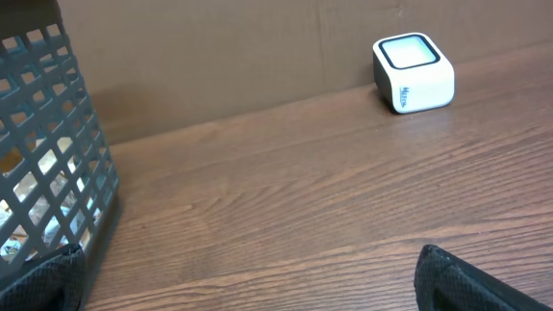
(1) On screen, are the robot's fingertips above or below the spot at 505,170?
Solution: below
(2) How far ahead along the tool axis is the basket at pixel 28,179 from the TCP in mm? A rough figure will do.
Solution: about 148 mm
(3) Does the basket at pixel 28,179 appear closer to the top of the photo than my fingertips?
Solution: yes
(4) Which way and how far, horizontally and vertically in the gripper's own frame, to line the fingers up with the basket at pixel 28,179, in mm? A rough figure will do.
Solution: 180 mm left; 61 mm down
